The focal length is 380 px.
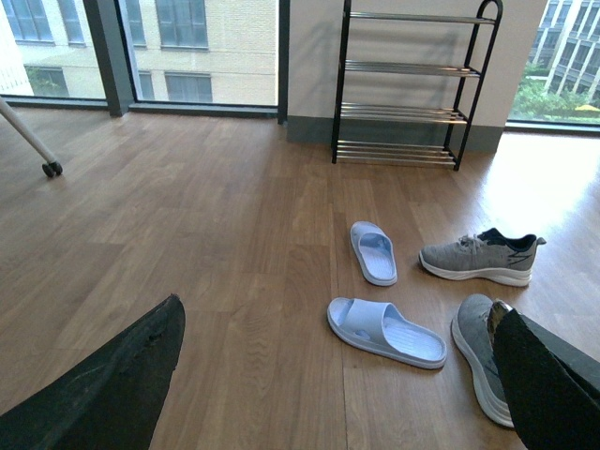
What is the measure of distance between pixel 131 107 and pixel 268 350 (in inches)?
66.77

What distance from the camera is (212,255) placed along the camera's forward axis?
37.04 inches

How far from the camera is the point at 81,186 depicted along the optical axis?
1.282 metres

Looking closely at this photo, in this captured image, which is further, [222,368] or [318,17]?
[318,17]

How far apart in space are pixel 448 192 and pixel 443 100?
449 mm

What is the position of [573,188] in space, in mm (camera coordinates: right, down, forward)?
(953, -141, 1288)

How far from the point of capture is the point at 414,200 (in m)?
1.211

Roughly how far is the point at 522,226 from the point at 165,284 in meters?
0.987

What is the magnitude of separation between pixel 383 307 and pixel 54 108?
223.8 centimetres

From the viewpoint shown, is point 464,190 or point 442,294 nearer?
point 442,294

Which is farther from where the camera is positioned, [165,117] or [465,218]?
[165,117]

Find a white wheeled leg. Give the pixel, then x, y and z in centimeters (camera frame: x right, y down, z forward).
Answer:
(34, 141), at (-90.4, -30.1, 126.1)

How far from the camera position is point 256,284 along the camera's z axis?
0.852 m

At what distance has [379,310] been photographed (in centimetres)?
69.9

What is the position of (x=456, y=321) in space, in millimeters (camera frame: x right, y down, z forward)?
(313, 183, 743)

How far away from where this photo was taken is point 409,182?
1.322m

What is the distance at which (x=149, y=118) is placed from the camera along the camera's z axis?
1992 millimetres

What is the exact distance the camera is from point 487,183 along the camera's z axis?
1.320 meters
